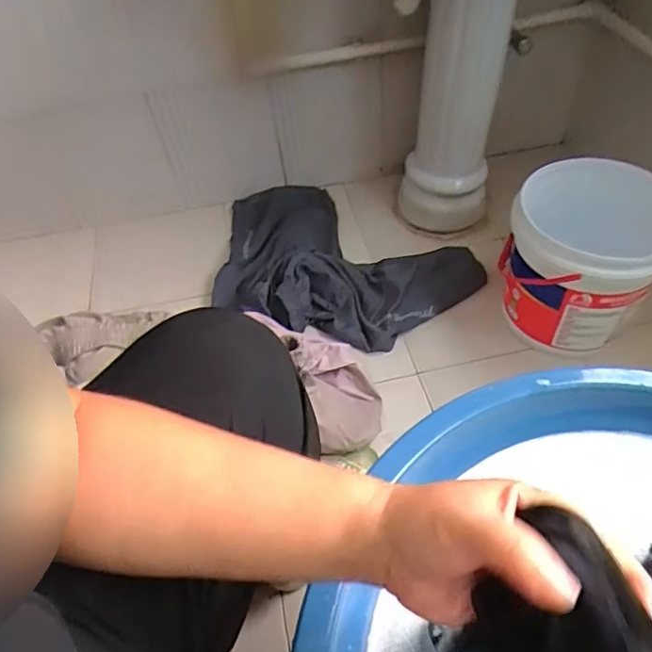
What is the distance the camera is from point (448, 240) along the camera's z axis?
1181mm

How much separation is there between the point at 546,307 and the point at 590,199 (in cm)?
19.0

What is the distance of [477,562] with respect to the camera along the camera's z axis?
0.234 m

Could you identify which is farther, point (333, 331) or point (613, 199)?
point (333, 331)

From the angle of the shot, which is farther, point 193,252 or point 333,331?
point 193,252

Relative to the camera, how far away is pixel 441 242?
3.890 ft

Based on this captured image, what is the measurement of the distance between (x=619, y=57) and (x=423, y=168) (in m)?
0.586

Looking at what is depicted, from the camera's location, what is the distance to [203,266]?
1439 mm

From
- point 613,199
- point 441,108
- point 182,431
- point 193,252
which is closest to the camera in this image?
point 182,431

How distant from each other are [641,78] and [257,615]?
147.2cm

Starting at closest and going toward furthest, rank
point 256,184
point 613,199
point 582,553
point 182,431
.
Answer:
1. point 582,553
2. point 182,431
3. point 613,199
4. point 256,184

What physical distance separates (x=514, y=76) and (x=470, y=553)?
1276 millimetres

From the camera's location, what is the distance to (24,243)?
4.197ft

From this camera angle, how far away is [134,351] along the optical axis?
0.414 m

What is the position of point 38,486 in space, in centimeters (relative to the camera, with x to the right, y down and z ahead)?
(-17.2, 9.6, 32.6)

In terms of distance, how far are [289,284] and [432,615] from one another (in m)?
0.770

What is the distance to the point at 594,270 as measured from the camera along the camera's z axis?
2.669ft

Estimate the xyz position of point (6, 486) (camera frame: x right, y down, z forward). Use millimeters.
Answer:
(-188, 95, 322)

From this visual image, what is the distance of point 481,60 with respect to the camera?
93.2cm

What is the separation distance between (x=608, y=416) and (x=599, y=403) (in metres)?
0.018

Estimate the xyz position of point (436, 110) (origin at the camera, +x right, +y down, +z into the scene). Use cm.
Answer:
(22.4, -43.4, 106.8)

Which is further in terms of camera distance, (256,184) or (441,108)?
(256,184)

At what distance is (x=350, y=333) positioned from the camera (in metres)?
1.002
